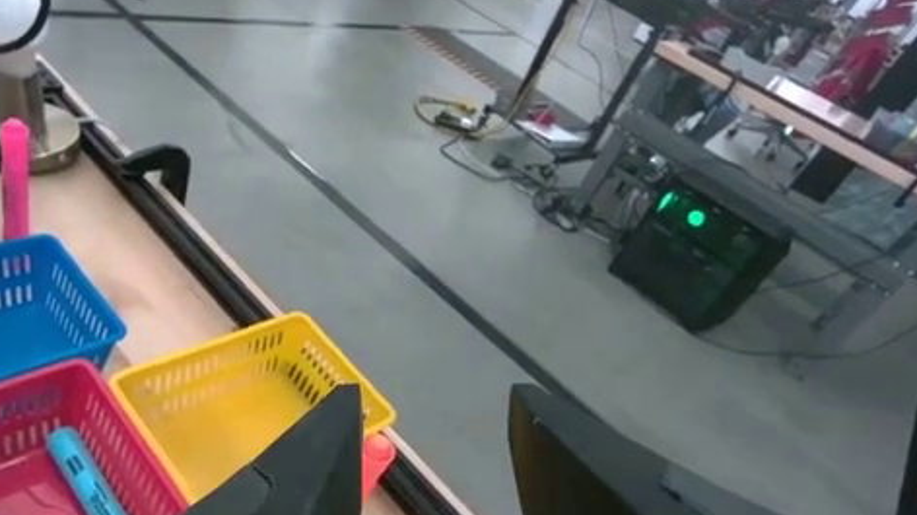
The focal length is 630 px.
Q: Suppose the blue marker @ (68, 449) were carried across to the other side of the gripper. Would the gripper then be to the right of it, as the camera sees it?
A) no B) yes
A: A)
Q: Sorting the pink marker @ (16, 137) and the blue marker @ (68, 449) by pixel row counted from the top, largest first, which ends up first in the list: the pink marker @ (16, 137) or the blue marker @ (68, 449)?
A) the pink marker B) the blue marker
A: B)
